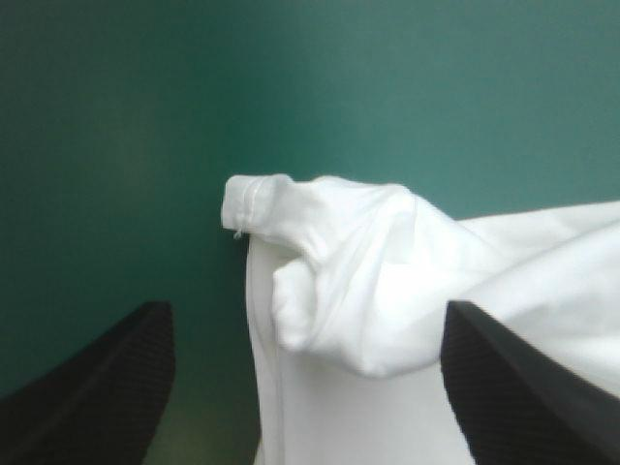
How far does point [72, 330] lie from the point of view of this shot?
~21.1 cm
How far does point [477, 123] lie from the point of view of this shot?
~20.4 cm
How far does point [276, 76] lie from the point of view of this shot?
~22.3 cm
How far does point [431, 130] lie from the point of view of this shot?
~20.7 cm
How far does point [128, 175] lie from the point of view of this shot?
~22.4 cm
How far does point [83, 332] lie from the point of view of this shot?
~21.0 cm
